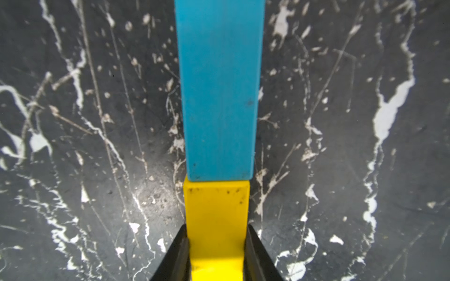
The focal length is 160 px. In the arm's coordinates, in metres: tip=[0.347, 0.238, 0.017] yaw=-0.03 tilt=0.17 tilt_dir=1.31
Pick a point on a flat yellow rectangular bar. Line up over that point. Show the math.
Flat yellow rectangular bar: at (216, 209)
Going straight down, the gripper lands at: (220, 232)
Offset right in the picture ~ -0.003 m
Offset up in the picture ~ 0.027 m
Picture right, in the arm's axes = (cos(yaw), sin(yaw)) = (cos(-0.03), sin(-0.03)) = (1.000, -0.030)
Picture up, in the arm's axes = (-sin(yaw), cos(yaw)) = (0.030, 1.000)
Move = offset right * picture right + offset up * picture up = -0.003 * (1.000, -0.030) + 0.027 * (0.030, 1.000) = (-0.002, 0.027) m
New position = tip + move = (0.347, 0.238) + (-0.002, 0.027) = (0.345, 0.265) m
Distance to move = sqrt((-0.002)**2 + 0.027**2) = 0.027 m
Lined up before moving (within 0.02 m)? 0.027 >= 0.02, so no
